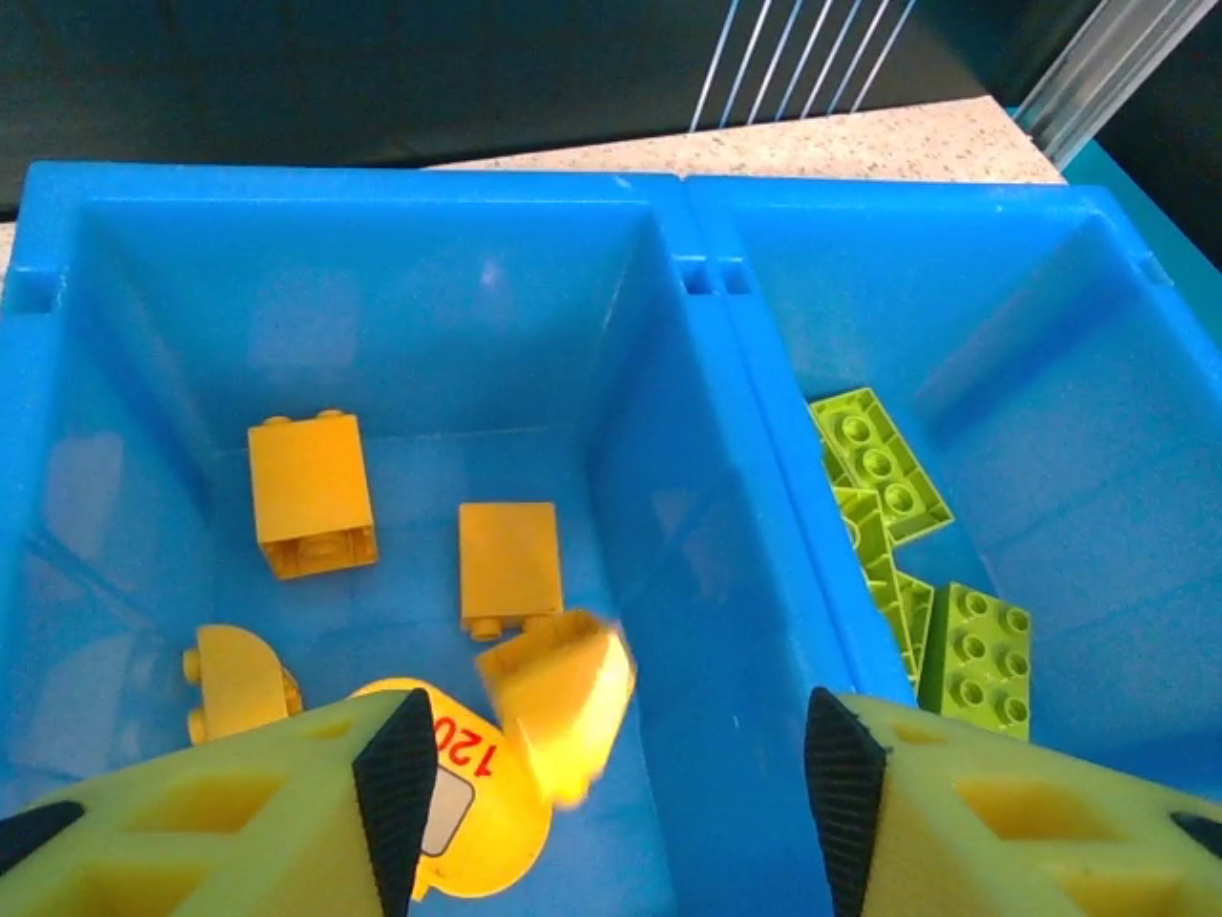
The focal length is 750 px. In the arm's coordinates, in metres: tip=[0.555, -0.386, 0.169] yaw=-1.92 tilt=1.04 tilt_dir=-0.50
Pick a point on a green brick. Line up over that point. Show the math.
Green brick: at (860, 430)
Going straight down, the gripper lands at: (515, 818)
Offset right in the image ≈ 0.132 m
Offset up in the image ≈ 0.149 m
Image right, in the arm's axes = (cos(yaw), sin(yaw)) = (cos(-1.92), sin(-1.92)) = (-0.342, -0.940)
Image up, in the arm's axes = (-sin(yaw), cos(yaw)) = (0.940, -0.342)
Move = offset right × image right + offset up × image up = 0.132 × (-0.342, -0.940) + 0.149 × (0.940, -0.342) = (0.095, -0.175) m
Target = tip + move = (0.555, -0.386) + (0.095, -0.175) = (0.650, -0.561) m
Distance to move = √(0.095² + (-0.175)²) = 0.199 m
Lined up before moving (within 0.02 m)? 0.199 ≥ 0.02, so no
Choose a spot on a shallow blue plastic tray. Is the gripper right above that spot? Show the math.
Shallow blue plastic tray: at (1033, 352)
Going straight down, the gripper lands at: (515, 818)
Offset right in the image ≈ 0.171 m
Offset up in the image ≈ 0.154 m
Image right, in the arm's axes = (cos(yaw), sin(yaw)) = (cos(-1.92), sin(-1.92)) = (-0.342, -0.940)
Image up, in the arm's axes = (-sin(yaw), cos(yaw)) = (0.940, -0.342)
Move = offset right × image right + offset up × image up = 0.171 × (-0.342, -0.940) + 0.154 × (0.940, -0.342) = (0.086, -0.213) m
Target = tip + move = (0.555, -0.386) + (0.086, -0.213) = (0.641, -0.599) m
Distance to move = √(0.086² + (-0.213)²) = 0.230 m
Lined up (within 0.02 m)? 0.230 ≥ 0.02, so no
